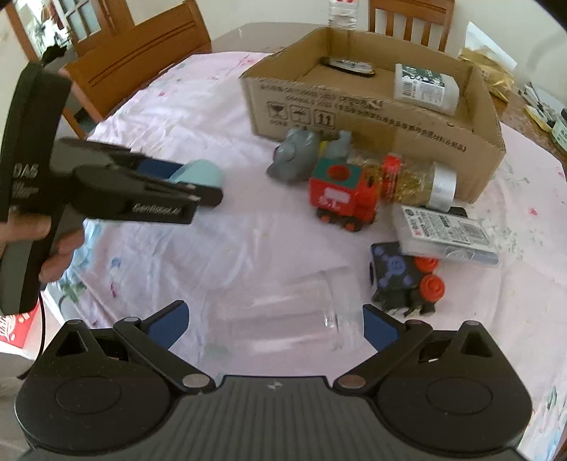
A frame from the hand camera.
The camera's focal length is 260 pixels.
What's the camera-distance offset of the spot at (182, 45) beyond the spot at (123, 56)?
9.4 cm.
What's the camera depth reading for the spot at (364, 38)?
30.5 cm.
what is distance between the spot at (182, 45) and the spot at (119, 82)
19.8 cm.
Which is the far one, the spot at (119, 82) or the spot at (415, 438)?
The spot at (119, 82).
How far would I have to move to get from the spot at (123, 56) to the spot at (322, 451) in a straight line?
69.2 cm.
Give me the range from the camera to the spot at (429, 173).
17.7 cm.
